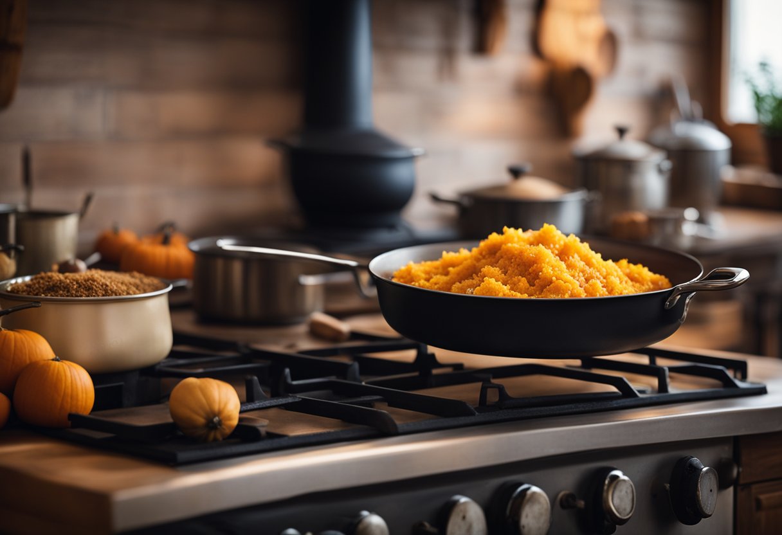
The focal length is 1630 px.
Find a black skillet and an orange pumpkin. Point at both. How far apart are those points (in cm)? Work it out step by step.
Black skillet: pixel (538, 317), depth ~ 144.1 cm
Orange pumpkin: pixel (53, 393), depth ~ 141.3 cm
Gap across the image ~ 42.8 cm
Depth gap = 144.1 - 141.3 = 2.8 cm
Distance = sqrt(gap across the image**2 + depth gap**2) = sqrt(42.8**2 + 2.8**2) = 42.9 cm
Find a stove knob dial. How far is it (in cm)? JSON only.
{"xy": [692, 490], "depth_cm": 148.8}
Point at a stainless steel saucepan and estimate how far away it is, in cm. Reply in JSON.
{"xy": [258, 280], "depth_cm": 188.4}
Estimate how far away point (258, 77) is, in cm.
250.9
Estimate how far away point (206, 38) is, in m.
2.427
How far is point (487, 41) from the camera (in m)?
2.829
